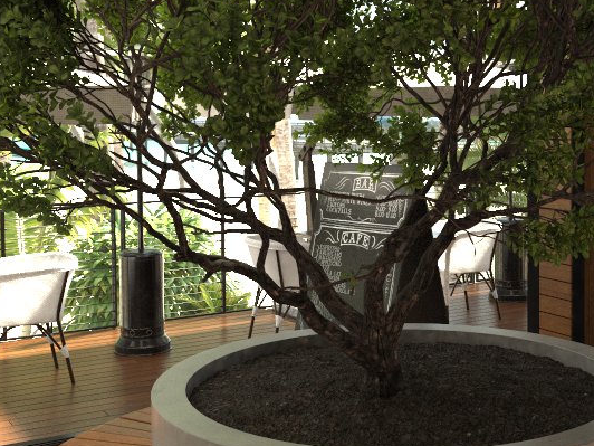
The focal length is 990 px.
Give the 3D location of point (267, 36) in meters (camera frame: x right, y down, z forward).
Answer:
(-0.05, -0.34, 1.80)

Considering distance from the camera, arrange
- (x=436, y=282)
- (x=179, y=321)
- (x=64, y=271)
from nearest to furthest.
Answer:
(x=436, y=282)
(x=64, y=271)
(x=179, y=321)

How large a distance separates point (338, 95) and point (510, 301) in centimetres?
498

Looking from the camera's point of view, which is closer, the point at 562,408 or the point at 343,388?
the point at 562,408

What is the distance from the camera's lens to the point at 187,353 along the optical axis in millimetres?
7198

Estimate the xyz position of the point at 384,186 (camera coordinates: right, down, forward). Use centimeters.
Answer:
(52, -22, 581)

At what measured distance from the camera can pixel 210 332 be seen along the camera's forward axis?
7.85 metres

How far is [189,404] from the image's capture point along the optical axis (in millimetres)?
3067

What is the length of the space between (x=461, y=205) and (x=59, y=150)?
852mm

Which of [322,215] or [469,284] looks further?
[469,284]

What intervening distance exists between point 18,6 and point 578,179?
4.11ft

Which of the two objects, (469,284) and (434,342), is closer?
(434,342)

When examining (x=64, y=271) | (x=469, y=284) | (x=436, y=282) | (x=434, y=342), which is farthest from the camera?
(x=469, y=284)

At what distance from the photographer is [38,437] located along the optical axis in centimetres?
549

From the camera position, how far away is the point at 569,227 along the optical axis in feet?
6.85

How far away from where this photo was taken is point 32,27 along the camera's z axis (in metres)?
2.08

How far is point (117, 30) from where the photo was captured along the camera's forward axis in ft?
12.6

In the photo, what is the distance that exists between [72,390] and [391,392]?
3.70 meters

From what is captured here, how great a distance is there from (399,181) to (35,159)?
1.94 m

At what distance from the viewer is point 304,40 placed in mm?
1791

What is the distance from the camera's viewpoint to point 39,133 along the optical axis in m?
2.15

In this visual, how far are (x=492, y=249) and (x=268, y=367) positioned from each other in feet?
15.5

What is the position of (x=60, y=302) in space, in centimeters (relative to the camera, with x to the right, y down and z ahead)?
(-147, 49, 641)
